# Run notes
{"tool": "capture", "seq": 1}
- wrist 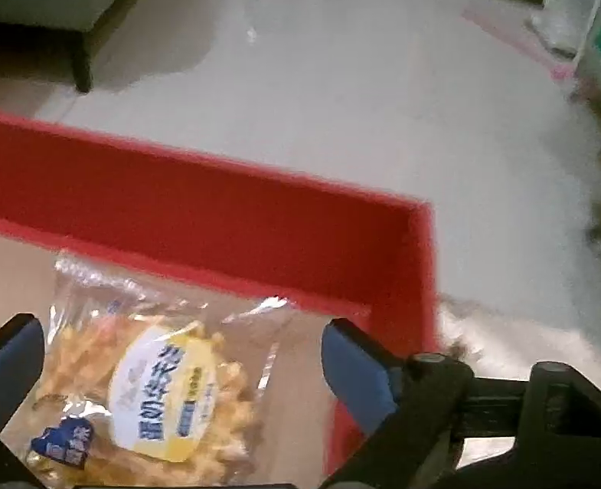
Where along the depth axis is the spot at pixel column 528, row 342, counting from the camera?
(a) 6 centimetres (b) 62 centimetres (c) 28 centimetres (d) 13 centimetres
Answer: (c) 28 centimetres
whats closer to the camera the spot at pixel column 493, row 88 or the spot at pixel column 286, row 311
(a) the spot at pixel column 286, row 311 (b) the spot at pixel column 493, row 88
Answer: (a) the spot at pixel column 286, row 311
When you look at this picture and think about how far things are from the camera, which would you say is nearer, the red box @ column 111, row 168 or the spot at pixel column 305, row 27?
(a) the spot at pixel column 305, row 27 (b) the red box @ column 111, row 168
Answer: (b) the red box @ column 111, row 168
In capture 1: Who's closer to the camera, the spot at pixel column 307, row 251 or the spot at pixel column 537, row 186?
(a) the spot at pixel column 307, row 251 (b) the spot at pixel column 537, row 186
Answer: (a) the spot at pixel column 307, row 251
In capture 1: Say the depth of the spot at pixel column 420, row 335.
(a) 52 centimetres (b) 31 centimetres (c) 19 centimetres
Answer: (c) 19 centimetres
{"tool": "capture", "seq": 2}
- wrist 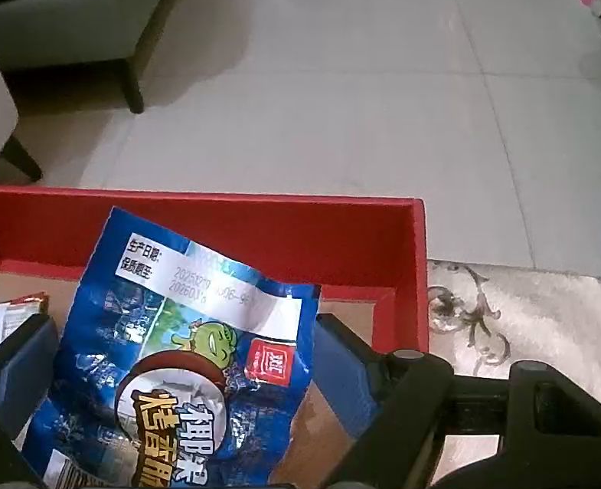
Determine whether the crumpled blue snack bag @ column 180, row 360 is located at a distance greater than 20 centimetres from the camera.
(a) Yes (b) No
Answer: (b) No
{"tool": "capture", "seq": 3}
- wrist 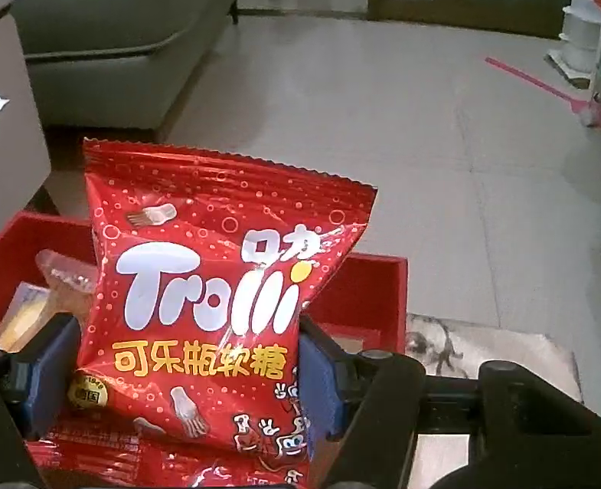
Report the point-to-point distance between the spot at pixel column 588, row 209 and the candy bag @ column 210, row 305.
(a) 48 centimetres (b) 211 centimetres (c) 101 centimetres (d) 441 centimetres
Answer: (c) 101 centimetres
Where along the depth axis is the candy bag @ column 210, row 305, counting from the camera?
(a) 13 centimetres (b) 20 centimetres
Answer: (a) 13 centimetres
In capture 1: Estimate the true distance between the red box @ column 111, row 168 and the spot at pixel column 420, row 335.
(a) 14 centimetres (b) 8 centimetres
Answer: (a) 14 centimetres
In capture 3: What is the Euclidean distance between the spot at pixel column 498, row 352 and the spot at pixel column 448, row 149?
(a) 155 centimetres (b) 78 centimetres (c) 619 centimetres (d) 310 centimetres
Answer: (b) 78 centimetres
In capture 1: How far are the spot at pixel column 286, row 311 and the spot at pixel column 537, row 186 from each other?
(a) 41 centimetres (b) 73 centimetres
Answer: (b) 73 centimetres
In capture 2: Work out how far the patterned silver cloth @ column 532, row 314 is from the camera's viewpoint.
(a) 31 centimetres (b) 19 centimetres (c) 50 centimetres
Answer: (a) 31 centimetres
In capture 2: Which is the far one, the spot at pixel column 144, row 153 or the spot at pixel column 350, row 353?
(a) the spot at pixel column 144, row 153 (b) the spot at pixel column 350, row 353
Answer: (a) the spot at pixel column 144, row 153
